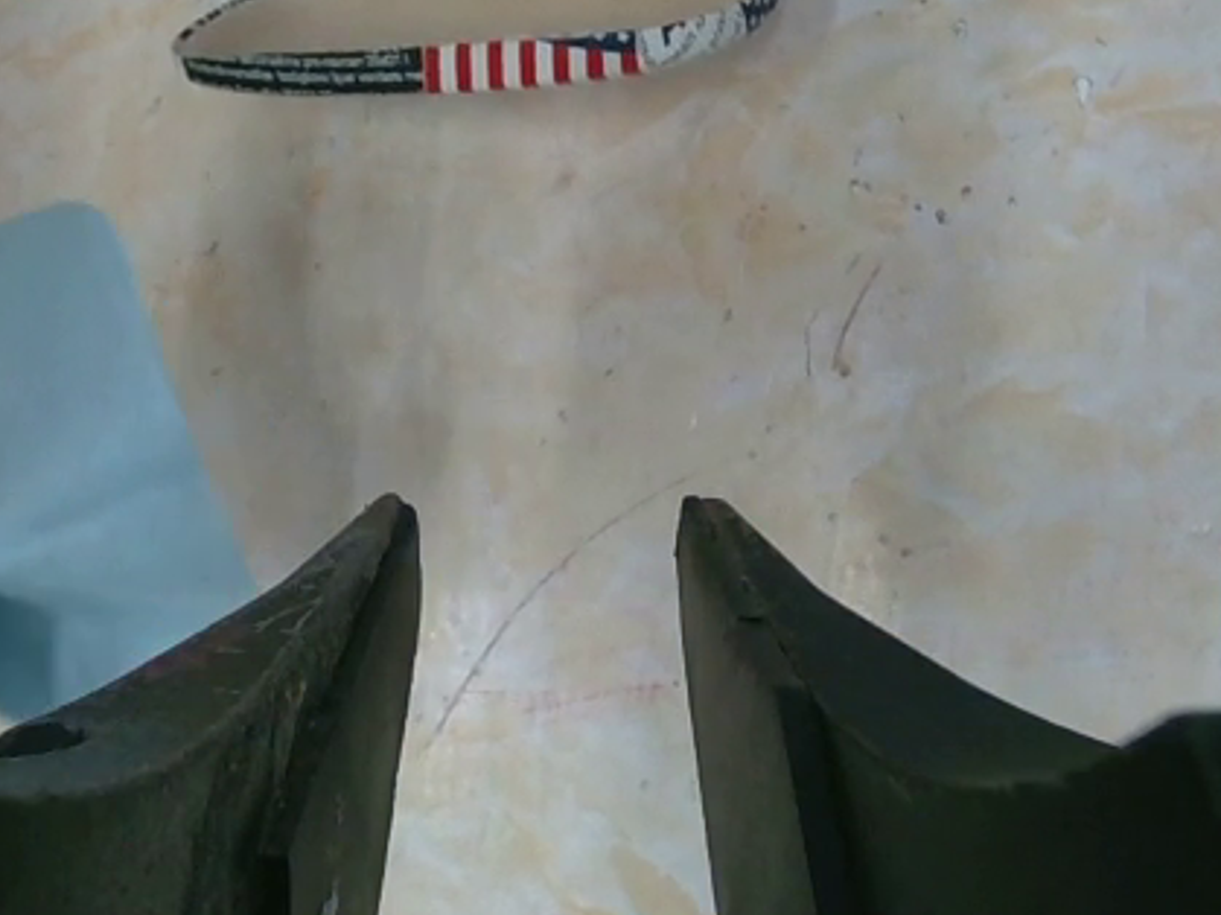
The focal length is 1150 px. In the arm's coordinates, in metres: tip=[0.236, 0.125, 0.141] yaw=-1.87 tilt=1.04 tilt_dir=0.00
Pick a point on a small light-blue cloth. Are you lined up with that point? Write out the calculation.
Small light-blue cloth: at (62, 543)
Where the gripper would land if lowered straight down: (808, 497)
Offset right in the picture ≈ -0.130 m
Offset up in the picture ≈ -0.010 m
Picture right, in the arm's axes = (cos(yaw), sin(yaw)) = (cos(-1.87), sin(-1.87)) = (-0.295, -0.956)
Picture up, in the arm's axes = (-sin(yaw), cos(yaw)) = (0.956, -0.295)
Move = offset right × picture right + offset up × picture up = -0.130 × (-0.295, -0.956) + (-0.010) × (0.956, -0.295) = (0.029, 0.127) m
Target = tip + move = (0.236, 0.125) + (0.029, 0.127) = (0.265, 0.252) m
Distance to move = √(0.029² + 0.127²) = 0.130 m
Lined up (within 0.02 m)? 0.130 ≥ 0.02, so no
